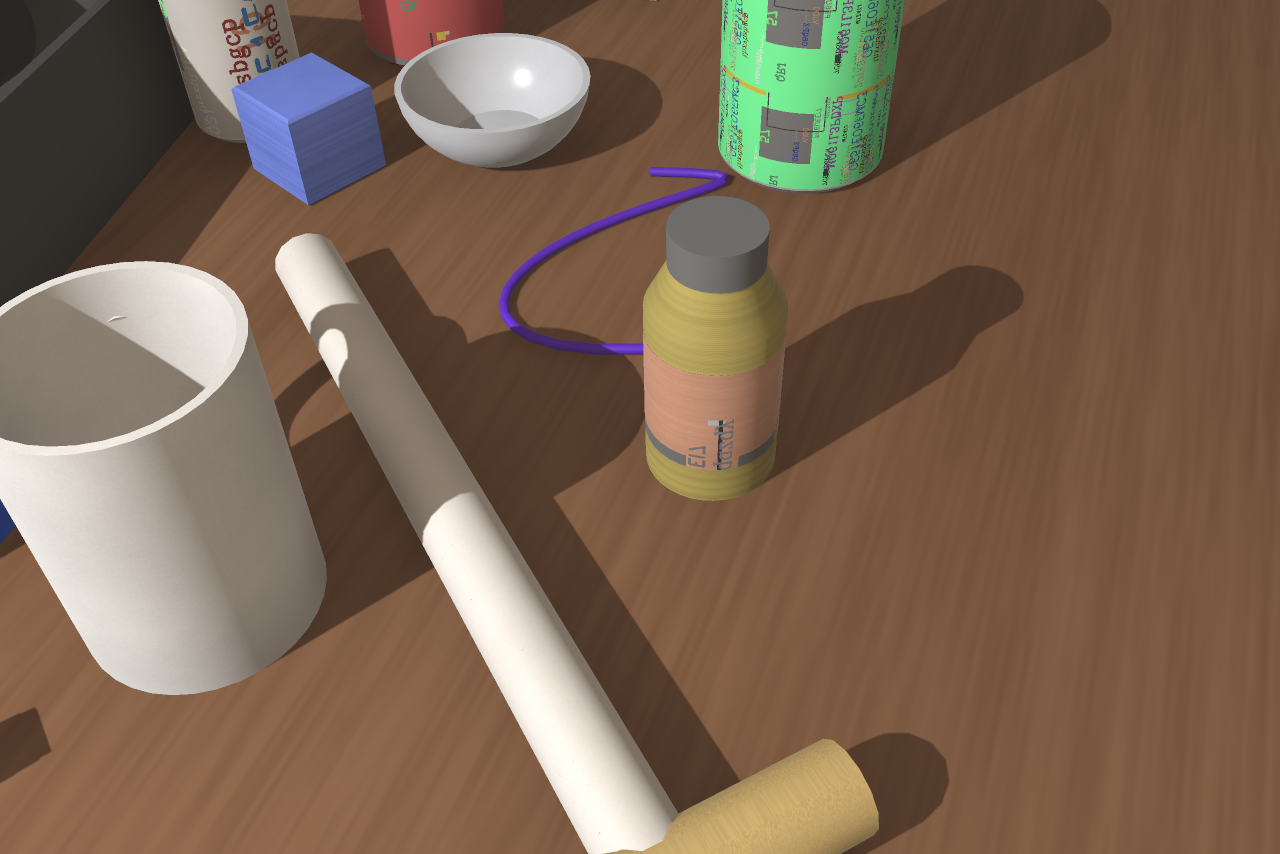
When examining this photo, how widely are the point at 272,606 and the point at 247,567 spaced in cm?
2.1

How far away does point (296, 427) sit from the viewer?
0.435 meters

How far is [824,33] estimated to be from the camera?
47.3 centimetres

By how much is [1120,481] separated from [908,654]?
0.106m

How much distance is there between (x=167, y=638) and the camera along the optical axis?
0.338 meters

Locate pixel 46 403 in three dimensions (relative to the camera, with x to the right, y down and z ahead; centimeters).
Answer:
(-16.7, -0.7, 34.5)

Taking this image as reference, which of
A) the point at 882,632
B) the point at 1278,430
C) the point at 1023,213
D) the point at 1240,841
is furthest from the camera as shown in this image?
the point at 1023,213

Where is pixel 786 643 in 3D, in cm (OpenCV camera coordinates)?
(4.4, 6.5, 36.6)

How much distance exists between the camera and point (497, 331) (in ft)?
1.541

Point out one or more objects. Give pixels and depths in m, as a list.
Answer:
- mug (164, 502): 0.305 m
- bottle (713, 352): 0.360 m

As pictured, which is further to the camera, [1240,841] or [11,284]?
[11,284]

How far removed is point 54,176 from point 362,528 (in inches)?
8.36

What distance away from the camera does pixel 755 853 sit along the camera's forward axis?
0.968 ft

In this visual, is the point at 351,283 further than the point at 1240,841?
Yes

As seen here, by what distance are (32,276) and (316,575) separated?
0.205 m

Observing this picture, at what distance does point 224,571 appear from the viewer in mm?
331

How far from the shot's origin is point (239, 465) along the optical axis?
0.318m

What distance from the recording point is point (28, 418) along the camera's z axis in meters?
0.340
